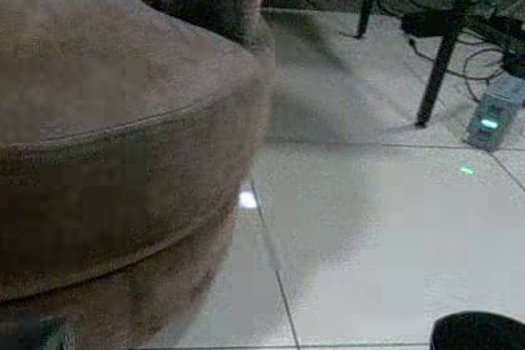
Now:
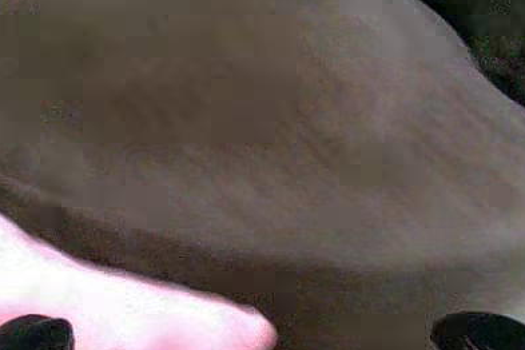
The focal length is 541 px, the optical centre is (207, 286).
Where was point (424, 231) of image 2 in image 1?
[90, 108]
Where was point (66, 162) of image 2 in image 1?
out of view
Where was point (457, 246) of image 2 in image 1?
[124, 117]
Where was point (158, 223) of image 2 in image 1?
out of view
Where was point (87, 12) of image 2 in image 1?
out of view
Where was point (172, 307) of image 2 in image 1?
out of view
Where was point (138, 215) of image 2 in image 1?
out of view
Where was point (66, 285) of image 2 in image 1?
out of view
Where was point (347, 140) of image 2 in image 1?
[3, 46]
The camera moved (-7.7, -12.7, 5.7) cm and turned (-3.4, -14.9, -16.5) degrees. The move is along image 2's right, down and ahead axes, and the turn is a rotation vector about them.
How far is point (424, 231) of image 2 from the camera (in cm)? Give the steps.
Same point in image 1: (90, 108)
Lens distortion: small
Corrected for the turn = (90, 108) rotated by (3.4, 14.9, 16.5) degrees = (290, 68)
Shift in y = 68 - 231 = -163 px
Pixels from centre = 68 - 286 = -218 px
Depth = (focal length * move down - pixels from centre * move ahead) / shift = (541 * (-12.7) - (-218) * 5.7) / (-163) = (-6870.7 - (-1242.6)) / (-163) = -5628.1 / (-163) = 34.5 cm
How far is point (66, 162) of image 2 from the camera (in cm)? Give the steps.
Same point in image 1: out of view, so can't triangulate
Depth ≈ 33.3 cm
